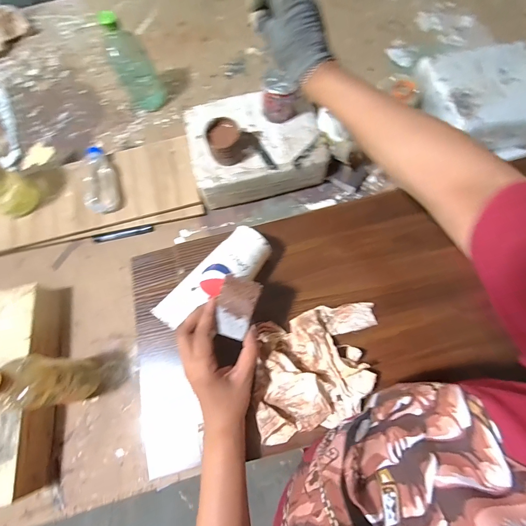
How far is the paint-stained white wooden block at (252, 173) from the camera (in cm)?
63.6
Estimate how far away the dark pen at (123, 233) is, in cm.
64.2
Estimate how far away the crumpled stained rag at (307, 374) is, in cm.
38.2
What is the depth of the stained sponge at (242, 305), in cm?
35.6
